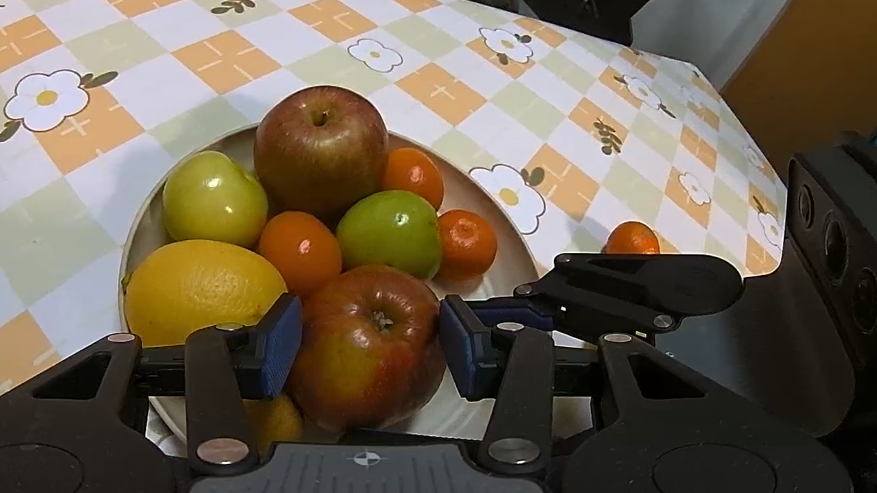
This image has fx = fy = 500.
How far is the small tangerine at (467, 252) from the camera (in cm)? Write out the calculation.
Real span ≈ 3.5 cm
Edges: (467, 210), (467, 281)
Span in pixels = 281 − 210 = 71 px
Distance from the camera = focal length × real span ÷ span in pixels = 500 × 3.5 ÷ 71 = 24.6 cm
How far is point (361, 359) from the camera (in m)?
0.141
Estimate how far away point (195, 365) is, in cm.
8.4
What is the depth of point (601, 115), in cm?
42.0
